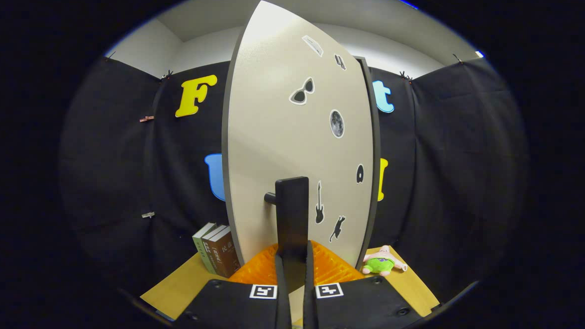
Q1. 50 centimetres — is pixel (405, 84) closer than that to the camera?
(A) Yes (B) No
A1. B

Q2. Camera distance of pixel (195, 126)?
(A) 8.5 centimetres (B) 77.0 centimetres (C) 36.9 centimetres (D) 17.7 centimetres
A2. B

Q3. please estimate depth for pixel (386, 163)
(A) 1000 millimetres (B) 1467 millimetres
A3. A

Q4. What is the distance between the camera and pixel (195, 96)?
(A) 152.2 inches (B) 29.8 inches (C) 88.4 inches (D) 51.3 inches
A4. B

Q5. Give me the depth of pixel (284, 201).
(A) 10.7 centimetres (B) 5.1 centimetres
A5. A

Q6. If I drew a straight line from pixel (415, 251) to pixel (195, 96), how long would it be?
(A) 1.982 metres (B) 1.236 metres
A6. A

